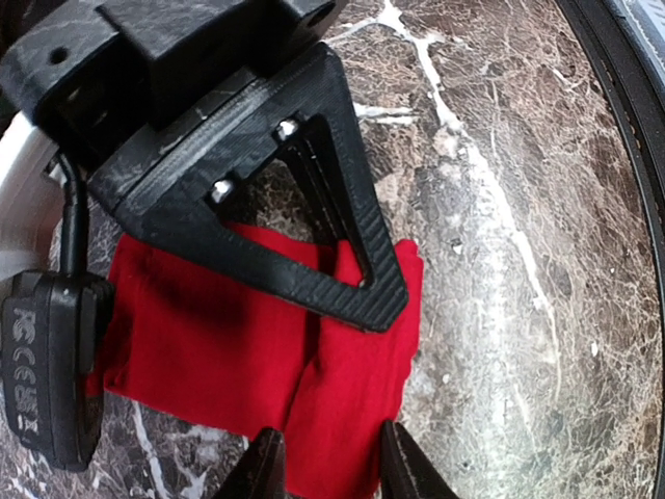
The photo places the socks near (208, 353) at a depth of 123 mm.
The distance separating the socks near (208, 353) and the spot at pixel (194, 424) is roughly 31 mm.
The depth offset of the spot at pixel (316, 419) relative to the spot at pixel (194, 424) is -22 mm.
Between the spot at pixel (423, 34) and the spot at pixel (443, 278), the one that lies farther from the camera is the spot at pixel (423, 34).
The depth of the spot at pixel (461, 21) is 155 mm.
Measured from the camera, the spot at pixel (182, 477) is 118 mm away.
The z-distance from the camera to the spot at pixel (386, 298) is 103 mm.
